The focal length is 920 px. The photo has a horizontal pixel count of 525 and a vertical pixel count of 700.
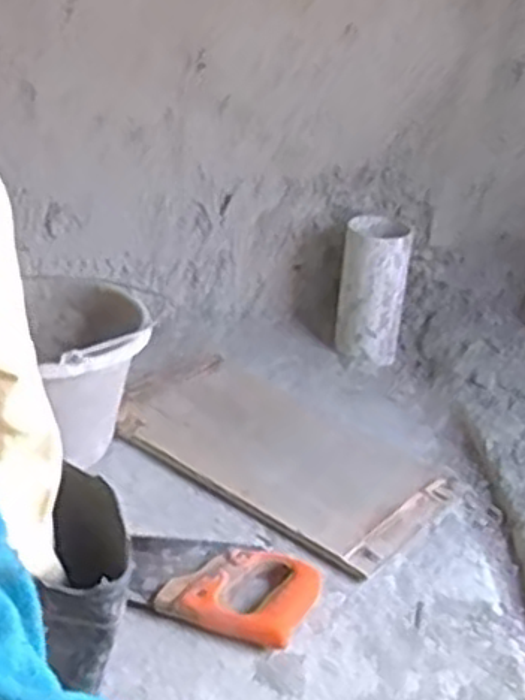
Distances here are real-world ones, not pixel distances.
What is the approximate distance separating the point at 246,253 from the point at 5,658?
1.006 m

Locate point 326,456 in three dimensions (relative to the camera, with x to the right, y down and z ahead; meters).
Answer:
(0.075, 0.124, 1.055)

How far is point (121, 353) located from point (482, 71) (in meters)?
0.633

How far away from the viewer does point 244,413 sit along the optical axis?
44.10 inches

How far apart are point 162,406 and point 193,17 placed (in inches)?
18.26

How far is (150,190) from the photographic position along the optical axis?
120.1cm

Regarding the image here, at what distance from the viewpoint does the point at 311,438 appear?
3.570 feet

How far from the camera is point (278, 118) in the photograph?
1.175 m

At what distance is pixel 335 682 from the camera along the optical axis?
0.801 meters

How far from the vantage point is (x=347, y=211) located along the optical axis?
1.266 m

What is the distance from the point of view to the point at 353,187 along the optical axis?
4.096ft

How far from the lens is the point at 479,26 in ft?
3.839

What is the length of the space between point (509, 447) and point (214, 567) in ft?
1.329

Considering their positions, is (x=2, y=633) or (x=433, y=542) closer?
(x=2, y=633)

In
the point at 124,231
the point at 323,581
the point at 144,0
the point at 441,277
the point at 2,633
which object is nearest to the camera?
the point at 2,633

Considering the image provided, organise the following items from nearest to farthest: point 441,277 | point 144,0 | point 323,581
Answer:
point 323,581, point 144,0, point 441,277

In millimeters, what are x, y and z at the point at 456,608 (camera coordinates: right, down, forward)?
(190, 251, 888)

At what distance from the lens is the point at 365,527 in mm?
953

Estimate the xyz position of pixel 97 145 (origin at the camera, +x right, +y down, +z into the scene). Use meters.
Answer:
(-0.208, -0.259, 1.162)

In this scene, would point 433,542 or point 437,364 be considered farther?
point 437,364

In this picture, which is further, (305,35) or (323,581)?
(305,35)

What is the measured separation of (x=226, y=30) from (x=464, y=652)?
2.440 ft

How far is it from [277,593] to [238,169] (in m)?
0.584
